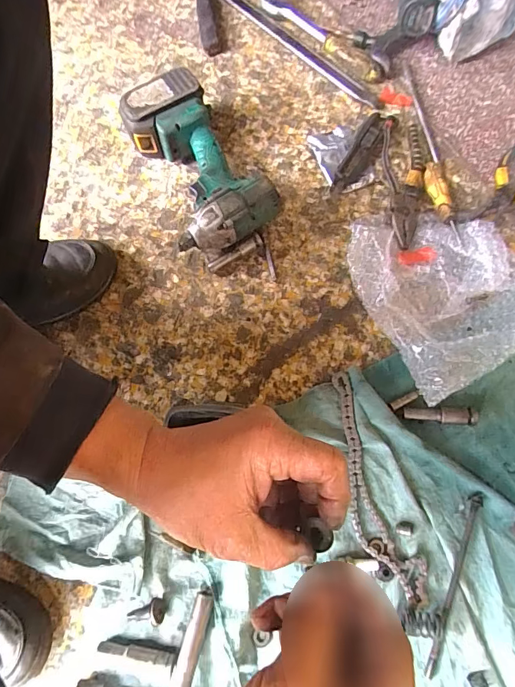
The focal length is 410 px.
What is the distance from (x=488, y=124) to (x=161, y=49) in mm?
535

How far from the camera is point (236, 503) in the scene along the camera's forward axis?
209 millimetres

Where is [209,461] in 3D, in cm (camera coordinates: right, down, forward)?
(-2.5, 6.1, 21.1)

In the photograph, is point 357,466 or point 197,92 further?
point 197,92

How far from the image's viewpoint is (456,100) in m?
0.636

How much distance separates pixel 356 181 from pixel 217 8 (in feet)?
1.331

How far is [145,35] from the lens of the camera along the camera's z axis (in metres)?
0.678

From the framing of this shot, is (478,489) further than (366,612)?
Yes

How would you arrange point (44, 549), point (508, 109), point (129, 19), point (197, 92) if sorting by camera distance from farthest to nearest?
1. point (129, 19)
2. point (508, 109)
3. point (197, 92)
4. point (44, 549)

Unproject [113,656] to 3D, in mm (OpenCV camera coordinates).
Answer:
(-140, 305, 395)

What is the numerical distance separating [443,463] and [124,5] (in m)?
0.874

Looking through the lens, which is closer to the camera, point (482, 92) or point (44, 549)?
point (44, 549)

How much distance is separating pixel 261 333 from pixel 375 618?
34.6 centimetres

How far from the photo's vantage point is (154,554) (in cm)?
43.0

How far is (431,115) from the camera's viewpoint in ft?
2.042

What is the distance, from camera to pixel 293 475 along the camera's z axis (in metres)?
0.213

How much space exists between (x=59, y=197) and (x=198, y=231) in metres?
0.233

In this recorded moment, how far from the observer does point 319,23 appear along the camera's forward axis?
71.4 cm

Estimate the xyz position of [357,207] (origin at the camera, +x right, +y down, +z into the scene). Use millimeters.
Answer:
(141, -191, 571)

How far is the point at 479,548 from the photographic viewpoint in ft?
1.405

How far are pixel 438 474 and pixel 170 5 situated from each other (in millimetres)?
837

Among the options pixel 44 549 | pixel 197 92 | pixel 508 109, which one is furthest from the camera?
pixel 508 109

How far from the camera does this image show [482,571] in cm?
42.2
